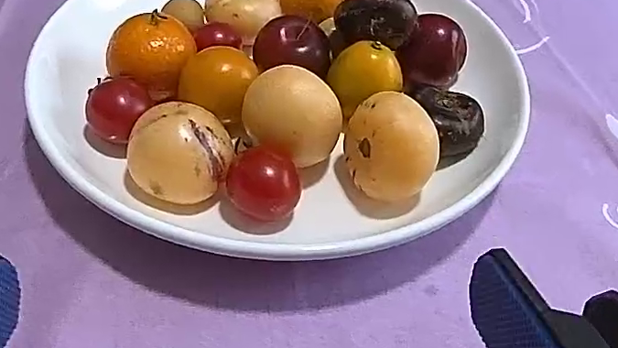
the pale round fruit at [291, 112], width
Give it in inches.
Around 1.7 inches
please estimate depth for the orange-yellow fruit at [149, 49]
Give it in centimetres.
Around 27.0 centimetres
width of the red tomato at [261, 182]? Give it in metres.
Around 0.029 metres
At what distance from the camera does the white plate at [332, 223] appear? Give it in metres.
Around 0.232 metres
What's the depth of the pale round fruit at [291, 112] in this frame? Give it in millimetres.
Around 232 millimetres
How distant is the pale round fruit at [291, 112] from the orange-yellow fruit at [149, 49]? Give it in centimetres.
Around 8.1 centimetres
